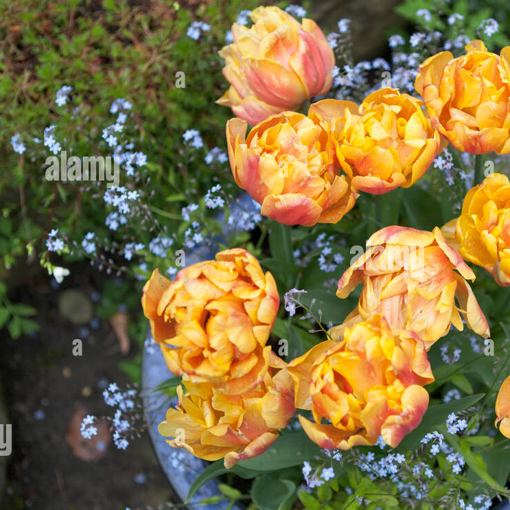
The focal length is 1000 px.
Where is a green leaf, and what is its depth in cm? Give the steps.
Position in the image: (283, 453)
Edges: (243, 467), (314, 443)
Size in pixels = √((314 - 243)² + (467 - 443)²) = 75 px
True size ≈ 5.4 cm
Depth = focal length · true size / size in pixels = 1000 · 5.4 / 75 = 72.0 cm
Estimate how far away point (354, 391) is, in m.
0.592
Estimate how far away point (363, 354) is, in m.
0.587
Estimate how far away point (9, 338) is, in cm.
110.9
